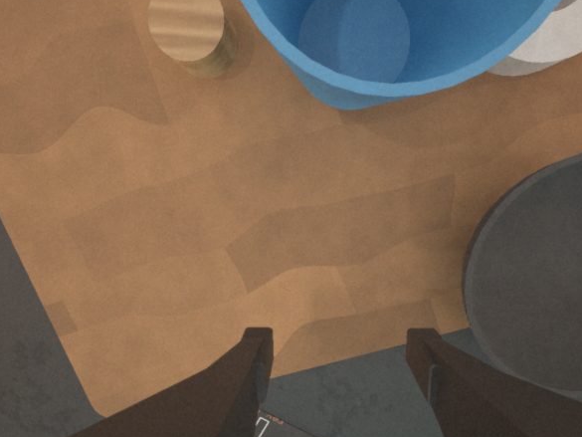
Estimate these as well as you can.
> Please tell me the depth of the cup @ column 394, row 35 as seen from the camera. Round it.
The range from the camera to the cup @ column 394, row 35 is 14 cm.
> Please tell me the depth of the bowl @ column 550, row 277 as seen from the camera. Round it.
The range from the camera to the bowl @ column 550, row 277 is 16 cm.
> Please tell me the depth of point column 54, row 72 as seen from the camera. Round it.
The range from the camera to point column 54, row 72 is 16 cm.
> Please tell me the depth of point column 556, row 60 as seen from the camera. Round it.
The range from the camera to point column 556, row 60 is 13 cm.
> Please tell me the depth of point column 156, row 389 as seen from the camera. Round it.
The range from the camera to point column 156, row 389 is 19 cm.
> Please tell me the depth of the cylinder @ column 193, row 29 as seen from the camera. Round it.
The range from the camera to the cylinder @ column 193, row 29 is 13 cm.
